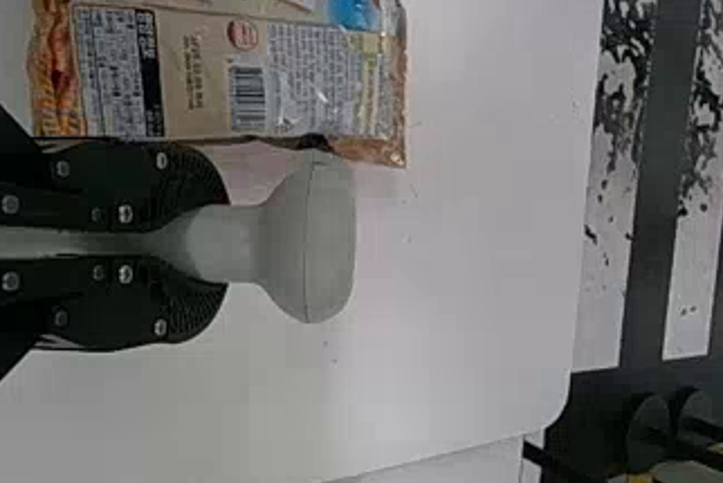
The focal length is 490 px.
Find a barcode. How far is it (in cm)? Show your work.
Pixel: (248, 93)
Opposite edges: (248, 68), (248, 131)
Size in the image = 131 - 68 = 63 px
Actual size: about 3.2 cm
Depth = focal length * actual size / size in the image = 490 * 3.2 / 63 = 24.9 cm
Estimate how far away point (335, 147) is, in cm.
30.0
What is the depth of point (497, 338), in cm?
43.7
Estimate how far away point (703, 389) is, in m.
2.268
